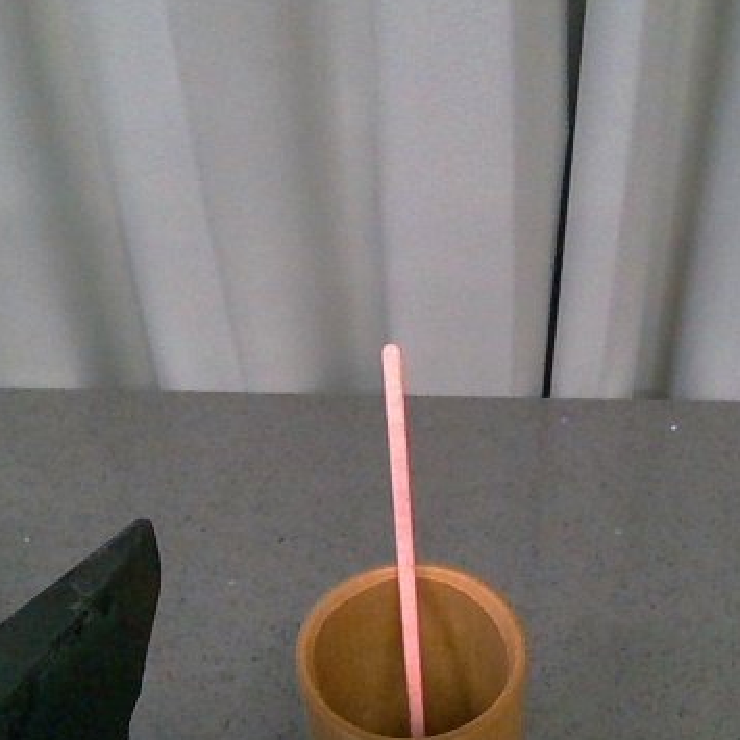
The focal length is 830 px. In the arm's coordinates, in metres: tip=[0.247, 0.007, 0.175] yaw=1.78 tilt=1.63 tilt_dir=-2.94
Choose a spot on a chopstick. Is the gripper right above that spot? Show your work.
Chopstick: at (403, 536)
Where the gripper would land: below the image
Error right in the image ≈ -0.017 m
Error up in the image ≈ 0.166 m
Image right, in the arm's axes = (cos(yaw), sin(yaw)) = (cos(1.78), sin(1.78)) = (-0.208, 0.978)
Image up, in the arm's axes = (-sin(yaw), cos(yaw)) = (-0.978, -0.208)
Move = error right * image right + error up * image up = -0.017 * (-0.208, 0.978) + 0.166 * (-0.978, -0.208) = (-0.159, -0.051) m
Target = tip + move = (0.247, 0.007) + (-0.159, -0.051) = (0.088, -0.044) m
Length of the move = sqrt((-0.159)^2 + (-0.051)^2) = 0.167 m
Lined up (within 0.02 m)? 0.167 >= 0.02, so no
